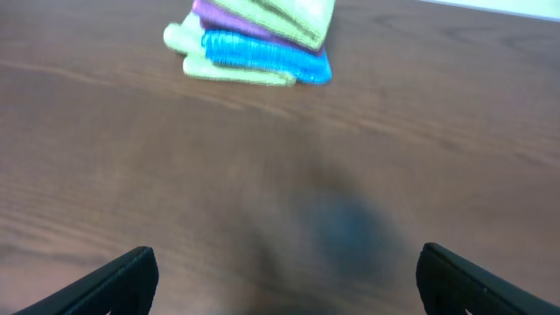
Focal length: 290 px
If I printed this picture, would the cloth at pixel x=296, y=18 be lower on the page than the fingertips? No.
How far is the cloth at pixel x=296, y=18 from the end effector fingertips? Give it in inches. 10.4in.
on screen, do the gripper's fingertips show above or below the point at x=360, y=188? Below.
